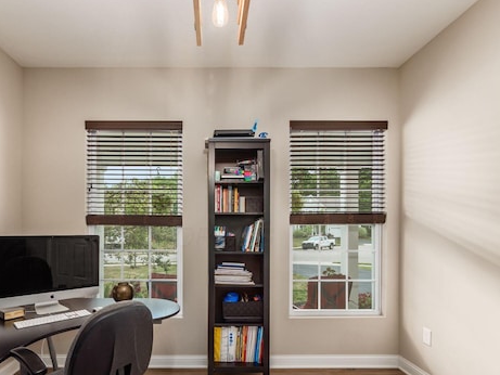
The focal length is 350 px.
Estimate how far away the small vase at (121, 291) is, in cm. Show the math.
Edges: (111, 291), (134, 291)
Physical span ≈ 19.3 cm
Apparent span = 134 − 111 = 23 px
Depth = focal length × physical span ÷ apparent span = 350 × 19.3 ÷ 23 = 293.7 cm
